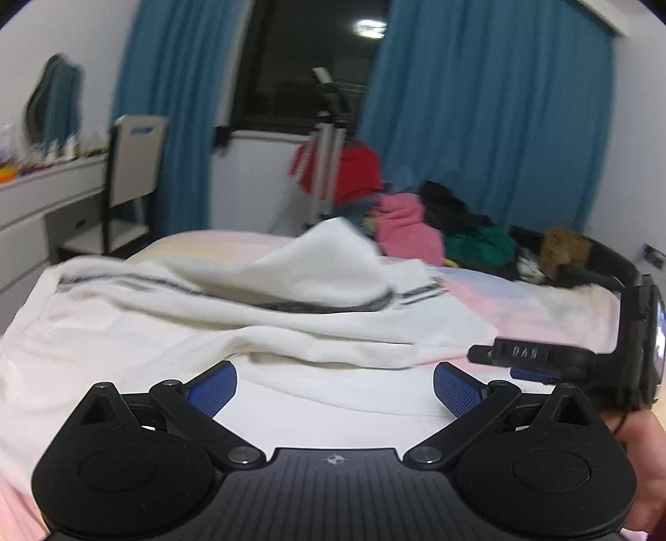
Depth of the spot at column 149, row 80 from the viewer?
53.1 inches.
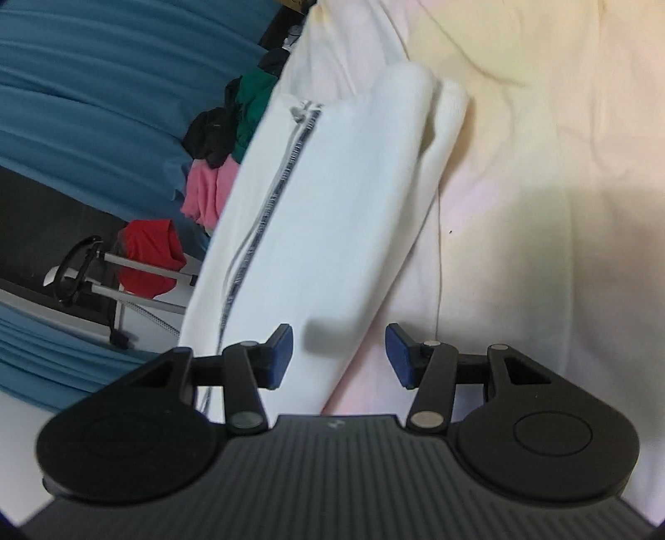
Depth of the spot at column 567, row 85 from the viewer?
4.5 inches.
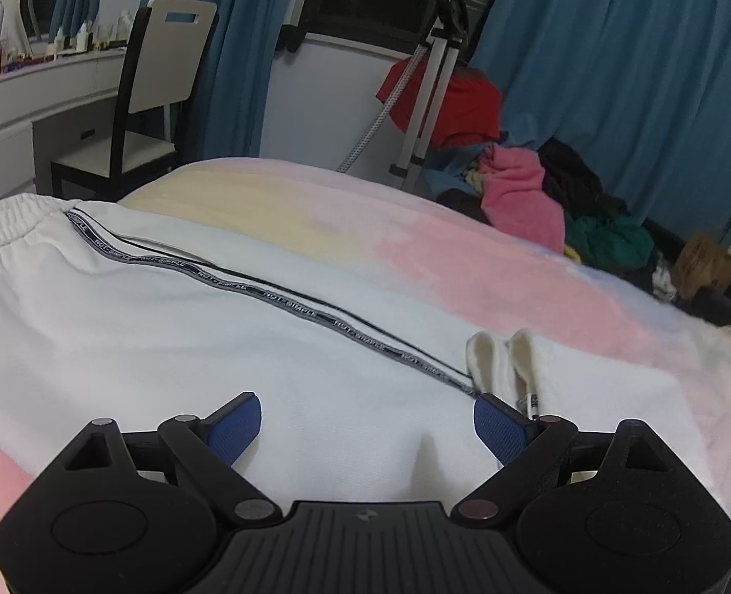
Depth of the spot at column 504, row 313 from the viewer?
15.8 inches.
